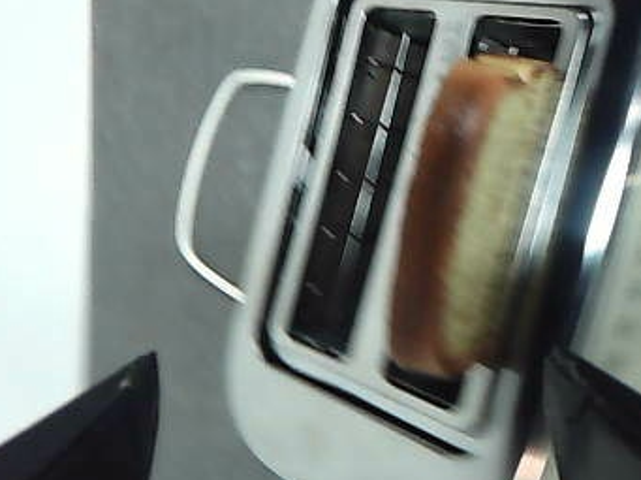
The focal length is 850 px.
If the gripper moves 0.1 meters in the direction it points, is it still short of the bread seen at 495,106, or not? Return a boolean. True
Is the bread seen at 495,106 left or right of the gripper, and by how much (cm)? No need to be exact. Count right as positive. +4
